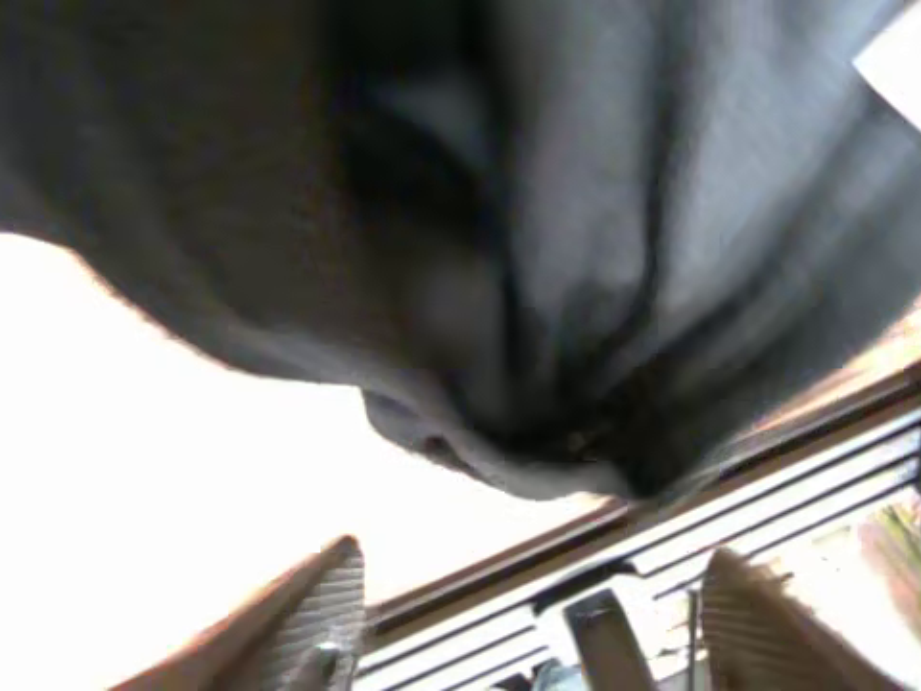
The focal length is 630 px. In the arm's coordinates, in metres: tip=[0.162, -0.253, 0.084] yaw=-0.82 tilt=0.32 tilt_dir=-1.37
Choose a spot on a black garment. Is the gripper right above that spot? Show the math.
Black garment: pixel (263, 171)
Spot straight below the gripper: (456, 323)
Offset right in the image ≈ -0.033 m
Offset up in the image ≈ 0.043 m
Image right, in the arm's axes = (cos(yaw), sin(yaw)) = (cos(-0.82), sin(-0.82)) = (0.682, -0.731)
Image up, in the arm's axes = (-sin(yaw), cos(yaw)) = (0.731, 0.682)
Move = offset right × image right + offset up × image up = -0.033 × (0.682, -0.731) + 0.043 × (0.731, 0.682) = (0.009, 0.053) m
Goal = tip + move = (0.162, -0.253) + (0.009, 0.053) = (0.171, -0.200) m
Length of the move = √(0.009² + 0.053²) = 0.054 m
Lined up (within 0.02 m)? 0.054 ≥ 0.02, so no
